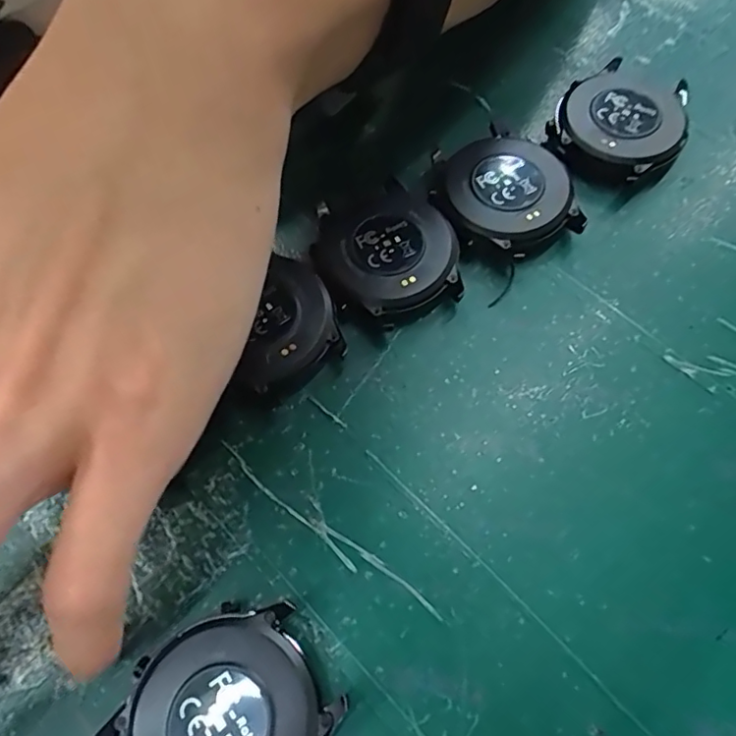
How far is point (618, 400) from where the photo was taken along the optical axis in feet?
0.545

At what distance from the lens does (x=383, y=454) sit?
0.536ft

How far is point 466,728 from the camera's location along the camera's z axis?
0.446 feet

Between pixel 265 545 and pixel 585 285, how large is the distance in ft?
0.416

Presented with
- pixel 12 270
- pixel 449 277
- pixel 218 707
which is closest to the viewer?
pixel 12 270

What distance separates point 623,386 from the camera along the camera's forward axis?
16.8 cm

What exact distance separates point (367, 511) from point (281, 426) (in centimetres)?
3.6

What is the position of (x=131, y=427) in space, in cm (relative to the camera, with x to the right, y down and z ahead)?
(-4.7, 1.2, 11.1)

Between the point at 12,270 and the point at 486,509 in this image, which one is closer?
the point at 12,270

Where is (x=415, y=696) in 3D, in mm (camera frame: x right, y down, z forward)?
(12, 81, 139)

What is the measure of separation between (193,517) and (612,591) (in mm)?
114

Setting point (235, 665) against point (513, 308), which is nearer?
point (235, 665)

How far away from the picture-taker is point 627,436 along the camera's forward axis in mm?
162

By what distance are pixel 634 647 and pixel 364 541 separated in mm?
73

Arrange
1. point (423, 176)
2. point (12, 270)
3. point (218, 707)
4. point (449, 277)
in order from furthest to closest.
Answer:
point (423, 176)
point (449, 277)
point (218, 707)
point (12, 270)

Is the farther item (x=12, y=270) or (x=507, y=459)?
(x=507, y=459)

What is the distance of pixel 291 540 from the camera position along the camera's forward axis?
0.156 m

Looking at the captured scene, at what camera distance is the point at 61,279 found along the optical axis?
106 millimetres

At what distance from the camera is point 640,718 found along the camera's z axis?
13.5 centimetres

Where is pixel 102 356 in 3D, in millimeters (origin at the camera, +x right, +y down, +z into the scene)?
(-51, -2, 107)

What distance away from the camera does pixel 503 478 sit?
159mm
